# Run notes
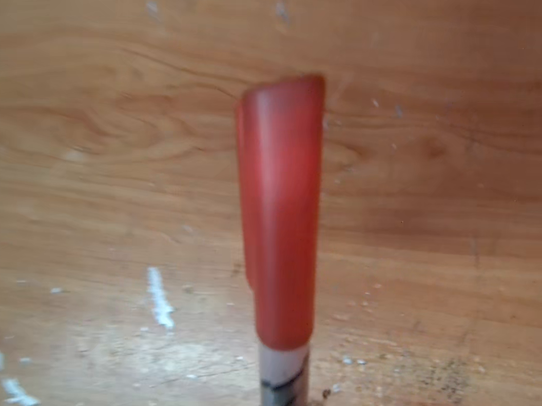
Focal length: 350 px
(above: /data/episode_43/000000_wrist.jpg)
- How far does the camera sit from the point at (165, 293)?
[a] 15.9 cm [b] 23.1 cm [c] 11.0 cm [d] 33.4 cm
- [a] 15.9 cm
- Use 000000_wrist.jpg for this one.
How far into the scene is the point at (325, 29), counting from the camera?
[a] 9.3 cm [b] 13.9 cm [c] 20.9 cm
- [b] 13.9 cm
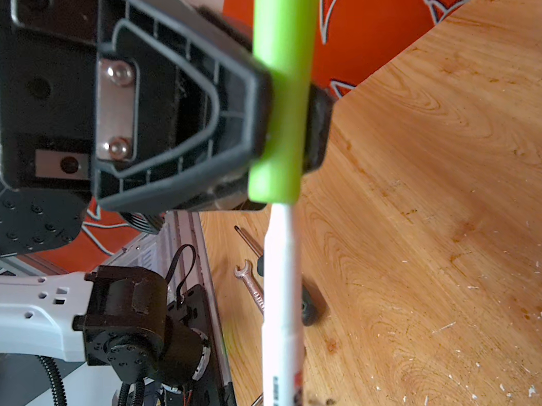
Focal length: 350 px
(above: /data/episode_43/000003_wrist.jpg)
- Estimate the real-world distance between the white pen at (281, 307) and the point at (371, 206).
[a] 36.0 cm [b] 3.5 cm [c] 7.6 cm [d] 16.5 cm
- [a] 36.0 cm
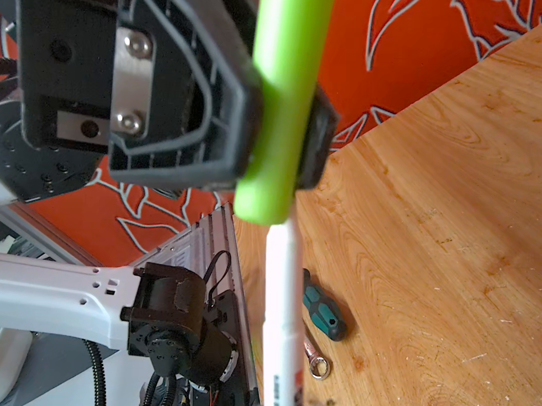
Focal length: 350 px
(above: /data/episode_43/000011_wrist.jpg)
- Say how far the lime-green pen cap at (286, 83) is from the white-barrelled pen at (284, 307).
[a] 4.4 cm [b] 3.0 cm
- [a] 4.4 cm
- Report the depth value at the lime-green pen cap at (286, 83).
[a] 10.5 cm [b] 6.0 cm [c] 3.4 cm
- [b] 6.0 cm
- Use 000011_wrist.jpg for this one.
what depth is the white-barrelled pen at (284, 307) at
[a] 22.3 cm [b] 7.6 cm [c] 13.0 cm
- [b] 7.6 cm
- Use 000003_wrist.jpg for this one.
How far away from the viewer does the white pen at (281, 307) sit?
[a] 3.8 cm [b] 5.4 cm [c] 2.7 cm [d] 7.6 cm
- [d] 7.6 cm
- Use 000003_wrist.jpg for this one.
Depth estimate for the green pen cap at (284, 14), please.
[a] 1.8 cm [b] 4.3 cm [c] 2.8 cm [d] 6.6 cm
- [d] 6.6 cm
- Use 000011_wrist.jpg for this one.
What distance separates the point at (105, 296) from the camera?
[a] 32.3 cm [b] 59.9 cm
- [a] 32.3 cm
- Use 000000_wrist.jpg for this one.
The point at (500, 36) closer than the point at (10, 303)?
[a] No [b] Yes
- [b] Yes
